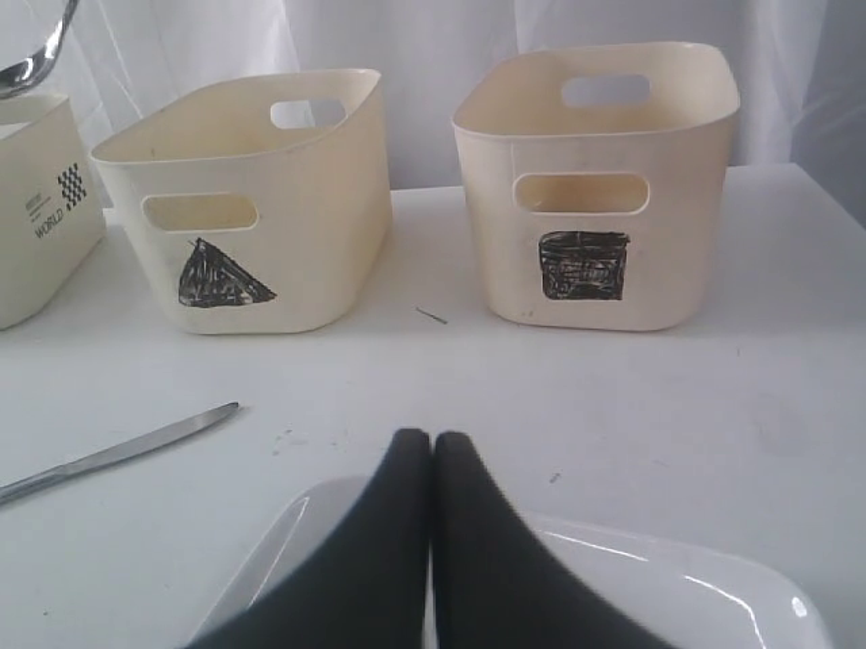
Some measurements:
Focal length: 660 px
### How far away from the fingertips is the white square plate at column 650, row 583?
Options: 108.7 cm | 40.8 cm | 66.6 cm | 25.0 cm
25.0 cm

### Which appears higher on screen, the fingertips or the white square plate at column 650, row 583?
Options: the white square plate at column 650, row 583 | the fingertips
the fingertips

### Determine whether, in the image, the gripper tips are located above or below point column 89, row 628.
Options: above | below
above

